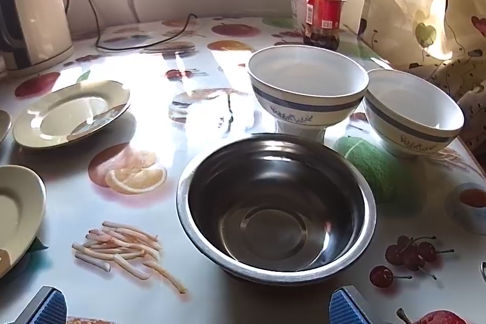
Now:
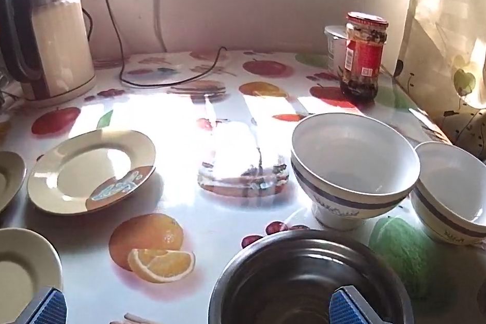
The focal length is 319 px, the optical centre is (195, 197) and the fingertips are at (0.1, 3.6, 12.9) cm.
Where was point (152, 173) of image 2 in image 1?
[126, 110]
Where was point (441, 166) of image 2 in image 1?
[396, 88]
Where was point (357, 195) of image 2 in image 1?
[307, 97]
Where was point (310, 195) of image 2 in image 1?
[269, 109]
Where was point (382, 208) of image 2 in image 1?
[335, 112]
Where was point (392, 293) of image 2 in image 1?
[352, 185]
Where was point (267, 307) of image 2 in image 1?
[235, 203]
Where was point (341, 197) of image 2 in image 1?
[293, 101]
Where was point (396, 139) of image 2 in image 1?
[347, 62]
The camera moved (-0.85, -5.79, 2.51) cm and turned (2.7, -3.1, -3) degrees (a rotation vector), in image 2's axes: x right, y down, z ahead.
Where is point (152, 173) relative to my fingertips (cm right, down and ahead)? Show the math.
In image 1: (126, 110)
Lens distortion: too large to triangulate
Depth ≈ 30.2 cm
Right of the camera = (x - centre x) · depth / focal length = (152 - 195) · 30.2 / 319 = -4.1 cm
Down from the camera = (y - centre y) · depth / focal length = (173 - 197) · 30.2 / 319 = -2.3 cm
Offset = (right, down, depth) - fingertips = (-4.1, -2.3, 30.2) - (0.1, 3.6, 12.9) = (-4.2, -5.9, 17.3) cm
Between the fingers? no
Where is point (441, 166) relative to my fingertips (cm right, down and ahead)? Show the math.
In image 1: (396, 88)
Lens distortion: too large to triangulate
Depth ≈ 23.9 cm
Right of the camera ≈ 23.8 cm
Down from the camera ≈ -3.0 cm
Offset = (right, down, depth) - fingertips = (23.8, -3.0, 23.9) - (0.1, 3.6, 12.9) = (23.7, -6.6, 11.0) cm
Between the fingers? no
